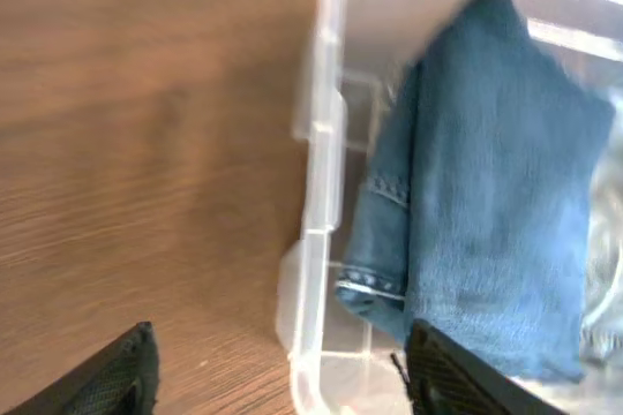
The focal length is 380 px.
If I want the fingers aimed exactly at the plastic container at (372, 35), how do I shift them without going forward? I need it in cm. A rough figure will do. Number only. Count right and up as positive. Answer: 8, 6
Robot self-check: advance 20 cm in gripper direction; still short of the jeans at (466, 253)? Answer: no
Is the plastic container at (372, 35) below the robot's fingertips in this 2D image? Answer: no
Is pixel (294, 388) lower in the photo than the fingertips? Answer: yes
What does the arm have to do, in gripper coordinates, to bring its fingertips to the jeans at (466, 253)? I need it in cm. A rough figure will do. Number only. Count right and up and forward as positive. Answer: 10, -4, 10
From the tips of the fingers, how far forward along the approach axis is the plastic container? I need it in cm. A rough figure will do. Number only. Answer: 31
